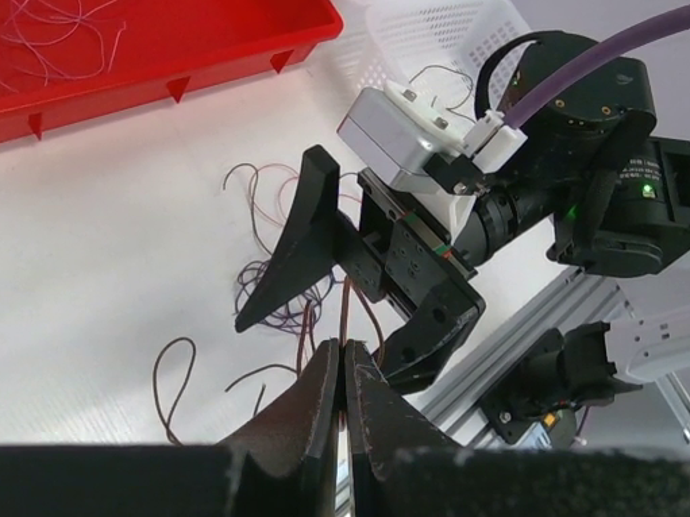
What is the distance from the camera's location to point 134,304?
47.2 centimetres

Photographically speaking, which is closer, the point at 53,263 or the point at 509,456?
the point at 509,456

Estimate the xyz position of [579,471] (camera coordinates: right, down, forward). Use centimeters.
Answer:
(1.5, 1.3, 3.2)

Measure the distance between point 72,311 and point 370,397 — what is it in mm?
419

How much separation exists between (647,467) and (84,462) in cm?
3.5

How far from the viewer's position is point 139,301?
475 mm

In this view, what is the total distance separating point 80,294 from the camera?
0.452 metres

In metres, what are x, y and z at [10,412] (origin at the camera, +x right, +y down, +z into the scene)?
(-0.255, 0.117, 0.394)

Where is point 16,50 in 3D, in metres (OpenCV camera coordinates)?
(-0.304, -0.192, 0.499)

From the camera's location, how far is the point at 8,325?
0.415m

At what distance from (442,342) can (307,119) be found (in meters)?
0.474

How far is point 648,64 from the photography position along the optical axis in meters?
0.752

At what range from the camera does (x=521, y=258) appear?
0.787 meters

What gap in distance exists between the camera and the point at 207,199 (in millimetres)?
550

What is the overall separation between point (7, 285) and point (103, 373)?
0.103m

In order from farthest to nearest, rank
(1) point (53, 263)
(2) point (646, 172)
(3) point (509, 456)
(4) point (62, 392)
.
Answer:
(1) point (53, 263)
(4) point (62, 392)
(2) point (646, 172)
(3) point (509, 456)

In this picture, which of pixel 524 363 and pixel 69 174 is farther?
pixel 524 363

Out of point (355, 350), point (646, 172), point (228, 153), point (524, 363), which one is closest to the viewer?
point (355, 350)

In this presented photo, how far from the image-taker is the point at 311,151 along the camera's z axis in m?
0.276

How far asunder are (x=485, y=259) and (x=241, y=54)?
371mm

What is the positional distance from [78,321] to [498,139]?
15.15 inches

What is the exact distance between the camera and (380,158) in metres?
0.222

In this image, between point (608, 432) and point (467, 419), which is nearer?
point (467, 419)
